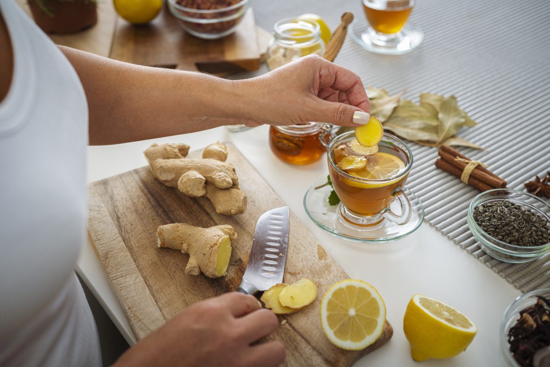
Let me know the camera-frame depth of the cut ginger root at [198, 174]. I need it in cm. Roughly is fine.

~72 cm

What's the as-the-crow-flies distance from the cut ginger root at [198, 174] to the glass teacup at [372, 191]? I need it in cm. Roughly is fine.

~21 cm

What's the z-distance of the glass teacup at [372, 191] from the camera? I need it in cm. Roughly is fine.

~65 cm

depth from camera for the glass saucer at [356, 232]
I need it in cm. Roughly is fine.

~70 cm

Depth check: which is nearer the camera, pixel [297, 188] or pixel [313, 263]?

pixel [313, 263]

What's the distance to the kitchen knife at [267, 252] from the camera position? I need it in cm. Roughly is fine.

~66 cm

